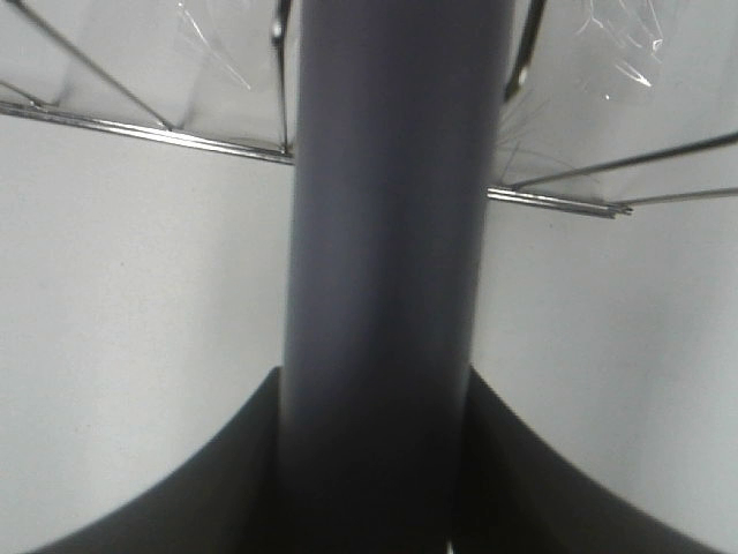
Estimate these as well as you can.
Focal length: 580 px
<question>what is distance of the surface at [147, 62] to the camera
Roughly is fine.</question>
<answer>18 centimeters</answer>
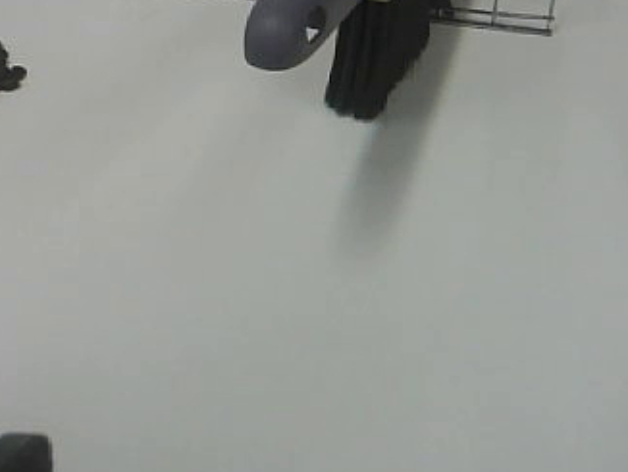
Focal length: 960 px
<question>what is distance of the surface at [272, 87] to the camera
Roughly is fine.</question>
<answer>59 centimeters</answer>
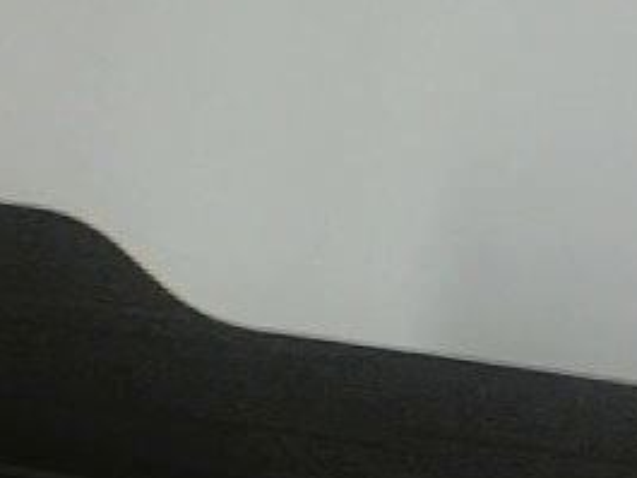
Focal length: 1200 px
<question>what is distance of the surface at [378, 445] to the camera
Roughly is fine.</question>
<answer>113 centimeters</answer>
